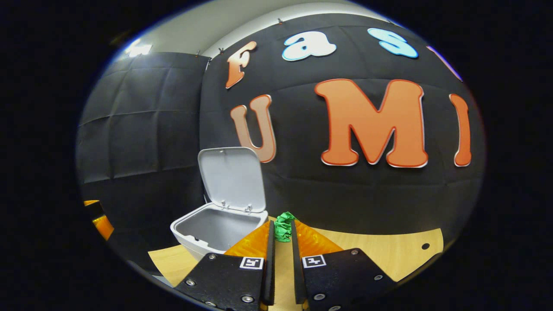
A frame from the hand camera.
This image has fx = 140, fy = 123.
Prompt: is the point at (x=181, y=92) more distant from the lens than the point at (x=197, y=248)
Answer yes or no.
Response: Yes.

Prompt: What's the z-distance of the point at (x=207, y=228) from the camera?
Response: Approx. 341 millimetres.

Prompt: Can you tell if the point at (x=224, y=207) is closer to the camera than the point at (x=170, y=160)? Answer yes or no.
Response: Yes.

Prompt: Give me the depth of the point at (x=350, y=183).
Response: Approx. 405 millimetres.

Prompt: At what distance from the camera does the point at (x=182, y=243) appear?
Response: Approx. 206 millimetres.

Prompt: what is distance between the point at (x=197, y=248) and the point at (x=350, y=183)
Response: Approx. 472 millimetres.

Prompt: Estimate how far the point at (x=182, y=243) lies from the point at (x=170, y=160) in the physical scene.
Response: Approx. 757 millimetres.

